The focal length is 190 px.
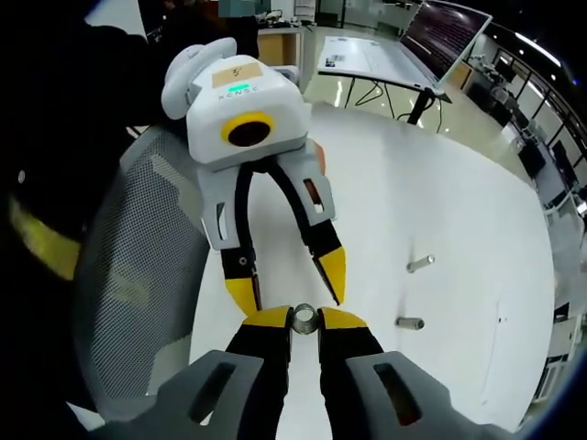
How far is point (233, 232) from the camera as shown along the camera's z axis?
0.430 ft

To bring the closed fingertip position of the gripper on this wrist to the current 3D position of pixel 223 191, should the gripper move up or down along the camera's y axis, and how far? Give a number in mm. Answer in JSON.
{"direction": "up", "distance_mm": 85}

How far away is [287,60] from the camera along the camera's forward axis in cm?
143.6

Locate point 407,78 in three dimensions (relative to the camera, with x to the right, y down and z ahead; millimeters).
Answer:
(210, -289, 260)

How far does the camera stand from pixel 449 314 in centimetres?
22.6

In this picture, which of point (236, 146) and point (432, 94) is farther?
point (432, 94)

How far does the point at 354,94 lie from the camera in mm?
1756

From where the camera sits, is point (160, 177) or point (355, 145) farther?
point (355, 145)

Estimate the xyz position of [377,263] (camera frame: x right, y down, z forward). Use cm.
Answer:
(11.1, 5.7, 26.5)

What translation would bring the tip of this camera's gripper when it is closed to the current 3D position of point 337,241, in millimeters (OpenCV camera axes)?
(23, -49, 15)

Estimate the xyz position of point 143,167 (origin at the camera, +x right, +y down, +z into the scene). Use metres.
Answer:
(-0.201, -0.073, 0.179)

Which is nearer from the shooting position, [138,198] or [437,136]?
[138,198]

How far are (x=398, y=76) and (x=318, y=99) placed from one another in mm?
1707

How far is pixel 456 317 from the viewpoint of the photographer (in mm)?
222

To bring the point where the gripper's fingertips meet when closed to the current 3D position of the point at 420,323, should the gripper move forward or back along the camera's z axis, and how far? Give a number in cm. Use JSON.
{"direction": "forward", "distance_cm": 5.2}

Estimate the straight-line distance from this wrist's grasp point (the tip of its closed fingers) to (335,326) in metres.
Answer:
0.044

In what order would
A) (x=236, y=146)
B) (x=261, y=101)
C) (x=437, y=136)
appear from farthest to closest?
(x=437, y=136)
(x=236, y=146)
(x=261, y=101)

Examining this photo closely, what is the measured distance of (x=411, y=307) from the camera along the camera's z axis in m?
0.237

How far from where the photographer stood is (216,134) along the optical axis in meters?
0.084

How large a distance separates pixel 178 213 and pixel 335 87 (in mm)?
2273

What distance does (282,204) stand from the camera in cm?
30.2

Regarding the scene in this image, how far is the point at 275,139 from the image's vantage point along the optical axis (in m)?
0.107

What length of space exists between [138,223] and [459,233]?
20.40 inches

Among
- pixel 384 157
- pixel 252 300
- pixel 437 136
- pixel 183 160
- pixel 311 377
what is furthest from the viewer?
pixel 437 136

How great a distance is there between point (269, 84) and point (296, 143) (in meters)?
0.053

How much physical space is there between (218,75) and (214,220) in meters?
0.096

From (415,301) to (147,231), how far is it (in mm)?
388
